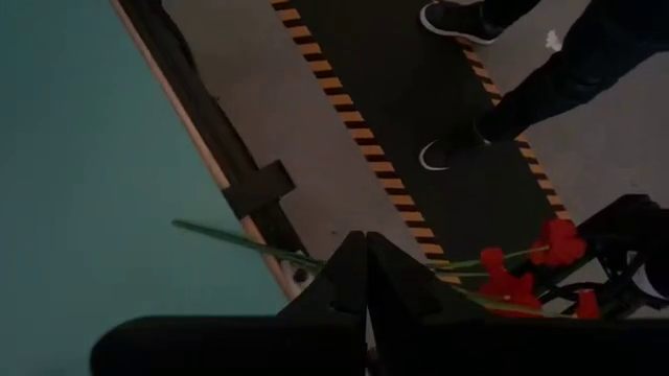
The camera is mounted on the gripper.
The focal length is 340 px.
Depth reading at the thin green stalk at x=235, y=239? Measure in cm. 25.4 cm, roughly.
Tell me the distance from the viewpoint to the point at x=27, y=334. Measure in cm. Depth: 24.4 cm.
Is the point at x=594, y=173 farther from the camera than the point at x=299, y=256, or is it the other way around? The point at x=594, y=173 is further.
